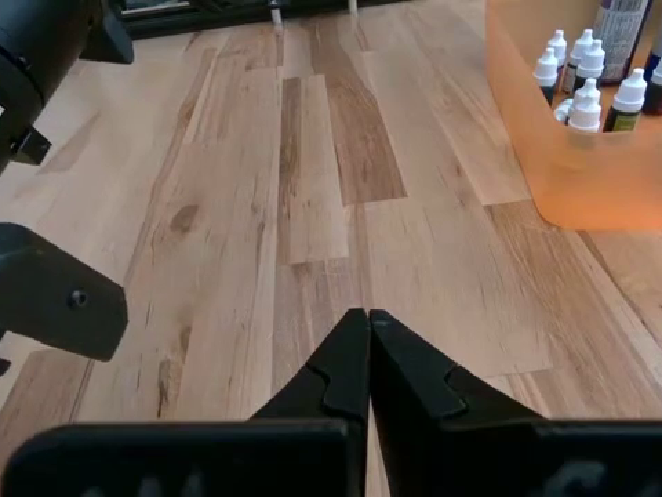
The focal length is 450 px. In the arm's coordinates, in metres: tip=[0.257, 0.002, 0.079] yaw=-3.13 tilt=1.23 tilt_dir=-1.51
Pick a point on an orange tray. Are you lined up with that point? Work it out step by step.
Orange tray: pixel (650, 178)
Going straight down, the gripper lands at: (386, 486)
Offset right in the image: about 0.154 m
Offset up in the image: about 0.129 m
Image right, in the arm's axes = (cos(yaw), sin(yaw)) = (cos(-3.13), sin(-3.13)) = (-1.000, -0.012)
Image up, in the arm's axes = (-sin(yaw), cos(yaw)) = (0.012, -1.000)
Move = offset right * image right + offset up * image up = 0.154 * (-1.000, -0.012) + 0.129 * (0.012, -1.000) = (-0.152, -0.131) m
Goal = tip + move = (0.257, 0.002) + (-0.152, -0.131) = (0.105, -0.129) m
Distance to move = sqrt((-0.152)^2 + (-0.131)^2) = 0.201 m
Lined up (within 0.02 m)? 0.201 >= 0.02, so no
